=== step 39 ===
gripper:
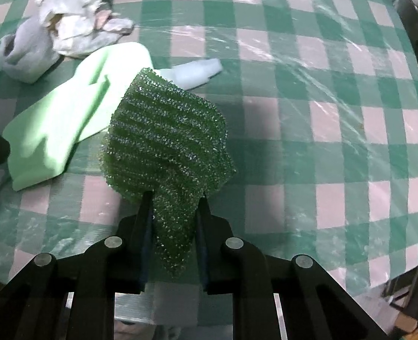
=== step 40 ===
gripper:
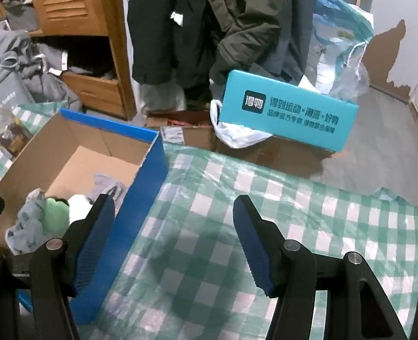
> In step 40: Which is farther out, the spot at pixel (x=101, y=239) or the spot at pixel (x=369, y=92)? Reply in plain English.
Measured from the camera, the farther of the spot at pixel (x=101, y=239) and the spot at pixel (x=369, y=92) is the spot at pixel (x=369, y=92).
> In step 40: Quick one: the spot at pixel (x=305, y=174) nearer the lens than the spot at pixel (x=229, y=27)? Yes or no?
No
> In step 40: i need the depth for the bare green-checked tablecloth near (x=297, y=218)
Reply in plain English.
The distance between the camera and the bare green-checked tablecloth near (x=297, y=218) comes out to 0.397 meters.
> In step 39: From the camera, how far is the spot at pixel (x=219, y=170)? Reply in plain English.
Seen from the camera, the spot at pixel (x=219, y=170) lies at a depth of 0.123 meters.
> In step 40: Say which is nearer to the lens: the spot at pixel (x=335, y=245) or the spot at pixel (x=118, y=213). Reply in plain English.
When the spot at pixel (x=335, y=245) and the spot at pixel (x=118, y=213) are compared by distance to the camera, the closer is the spot at pixel (x=118, y=213).
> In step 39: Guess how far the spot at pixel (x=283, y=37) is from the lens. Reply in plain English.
The range from the camera to the spot at pixel (x=283, y=37) is 0.182 meters.
